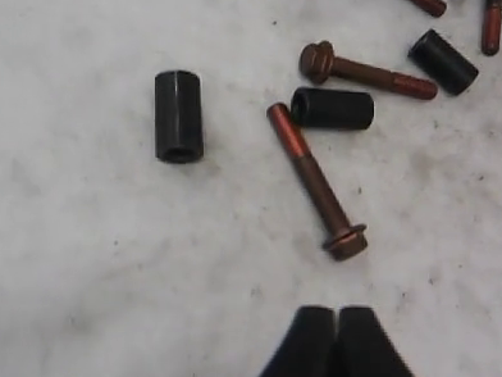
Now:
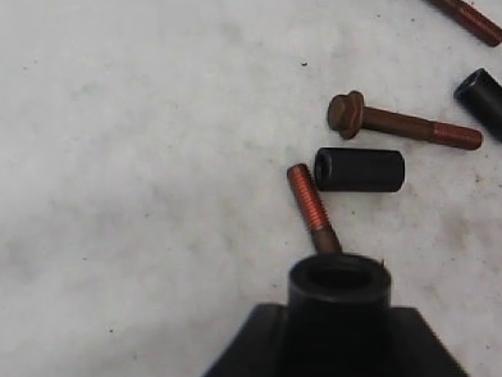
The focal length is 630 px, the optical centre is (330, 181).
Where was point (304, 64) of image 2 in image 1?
[274, 23]
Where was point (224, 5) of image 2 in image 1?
out of view
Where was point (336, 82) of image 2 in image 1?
[304, 39]
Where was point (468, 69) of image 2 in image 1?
[418, 34]
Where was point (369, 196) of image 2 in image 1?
[343, 135]
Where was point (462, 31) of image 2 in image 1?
[409, 3]
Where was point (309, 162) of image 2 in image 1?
[287, 102]
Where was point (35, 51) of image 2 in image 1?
[30, 1]
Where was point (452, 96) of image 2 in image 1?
[406, 55]
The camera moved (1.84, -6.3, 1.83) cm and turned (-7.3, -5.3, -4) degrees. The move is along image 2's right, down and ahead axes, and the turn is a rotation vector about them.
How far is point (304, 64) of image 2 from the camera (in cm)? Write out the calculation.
Match in image 1: (274, 23)
Lens distortion: small
With the camera's turn undone = (274, 23) rotated by (7.3, 5.3, 4) degrees = (346, -67)
Shift in y = -67 − 64 = -131 px
Pixels from centre = -67 − 181 = -248 px
Depth = (focal length × move down − pixels from centre × move ahead) / shift = (630 × (-6.3) − (-248) × 1.83) / (-131) = (-3969 − (-453.84)) / (-131) = -3515.16 / (-131) = 26.8 cm
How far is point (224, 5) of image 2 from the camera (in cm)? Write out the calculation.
Match in image 1: out of view, so can't triangulate
Depth ≈ 26.2 cm
